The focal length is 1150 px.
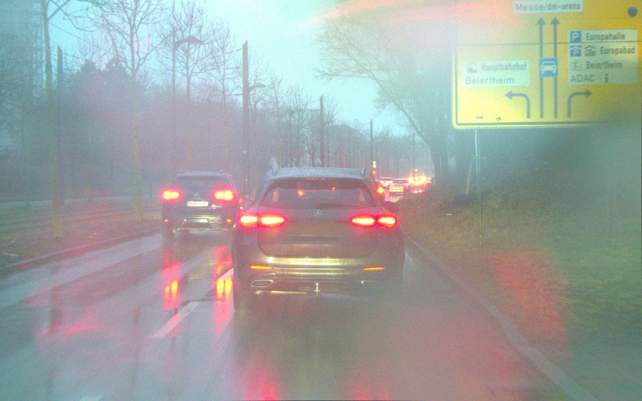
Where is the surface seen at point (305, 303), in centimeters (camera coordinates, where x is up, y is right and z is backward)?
(-106, -13, -1146)

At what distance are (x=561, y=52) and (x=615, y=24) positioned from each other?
106 cm

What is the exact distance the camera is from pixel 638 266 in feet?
51.8

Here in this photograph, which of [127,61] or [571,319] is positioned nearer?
[571,319]

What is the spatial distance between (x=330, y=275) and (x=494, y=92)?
33.0ft

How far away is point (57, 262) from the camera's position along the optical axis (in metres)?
19.9

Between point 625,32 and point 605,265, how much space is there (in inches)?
236

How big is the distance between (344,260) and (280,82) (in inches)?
389

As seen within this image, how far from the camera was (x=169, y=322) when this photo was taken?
1139cm

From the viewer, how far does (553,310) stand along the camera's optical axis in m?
11.8

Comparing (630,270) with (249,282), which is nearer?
(249,282)

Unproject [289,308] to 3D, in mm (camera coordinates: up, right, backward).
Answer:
(-1110, -293, -11379)

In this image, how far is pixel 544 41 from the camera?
20.6 metres

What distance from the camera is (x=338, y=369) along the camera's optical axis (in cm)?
1138

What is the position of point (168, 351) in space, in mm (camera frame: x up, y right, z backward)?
(-1494, -1458, -11121)

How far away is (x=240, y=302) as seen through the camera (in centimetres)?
1134

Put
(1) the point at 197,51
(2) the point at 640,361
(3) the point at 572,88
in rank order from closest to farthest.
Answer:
(2) the point at 640,361 → (3) the point at 572,88 → (1) the point at 197,51

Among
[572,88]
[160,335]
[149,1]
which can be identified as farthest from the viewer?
[149,1]

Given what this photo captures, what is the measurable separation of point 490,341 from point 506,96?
1007cm

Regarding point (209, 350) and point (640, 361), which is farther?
point (209, 350)

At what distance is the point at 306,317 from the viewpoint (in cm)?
1143

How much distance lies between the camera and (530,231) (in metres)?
25.6

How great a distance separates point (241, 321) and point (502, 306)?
9.95 ft
